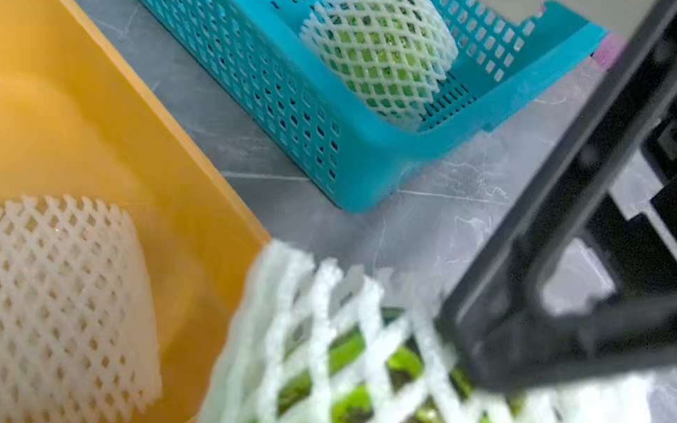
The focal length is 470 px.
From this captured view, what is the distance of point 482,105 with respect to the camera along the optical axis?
239 millimetres

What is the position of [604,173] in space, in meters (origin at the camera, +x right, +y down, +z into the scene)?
(0.036, -0.005, 0.060)

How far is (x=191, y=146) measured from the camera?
0.777ft

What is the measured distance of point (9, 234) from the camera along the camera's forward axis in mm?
232

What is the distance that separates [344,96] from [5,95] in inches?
7.94

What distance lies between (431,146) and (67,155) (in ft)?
0.660

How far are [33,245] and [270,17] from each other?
0.138m

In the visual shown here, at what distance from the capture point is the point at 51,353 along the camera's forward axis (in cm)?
20.7

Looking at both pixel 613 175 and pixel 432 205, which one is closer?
pixel 613 175

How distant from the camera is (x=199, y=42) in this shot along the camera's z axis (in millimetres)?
327

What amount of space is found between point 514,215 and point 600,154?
0.014 meters

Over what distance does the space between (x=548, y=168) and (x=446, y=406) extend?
3.3 centimetres

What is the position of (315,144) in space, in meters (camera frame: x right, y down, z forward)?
(-0.010, -0.033, 0.280)

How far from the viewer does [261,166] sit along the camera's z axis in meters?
0.325

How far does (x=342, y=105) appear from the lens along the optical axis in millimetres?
215

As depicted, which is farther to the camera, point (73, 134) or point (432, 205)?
point (432, 205)

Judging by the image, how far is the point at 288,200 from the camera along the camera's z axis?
1.028ft

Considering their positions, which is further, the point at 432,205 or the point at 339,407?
the point at 432,205

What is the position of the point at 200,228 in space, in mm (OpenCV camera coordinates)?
(-65, 10, 252)

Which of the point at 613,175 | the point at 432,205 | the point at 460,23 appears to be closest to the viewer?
the point at 613,175

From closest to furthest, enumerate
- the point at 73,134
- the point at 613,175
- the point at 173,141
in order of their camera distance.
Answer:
the point at 613,175 < the point at 173,141 < the point at 73,134

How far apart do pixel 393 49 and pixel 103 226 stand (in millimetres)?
183

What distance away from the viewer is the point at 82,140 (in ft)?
0.984
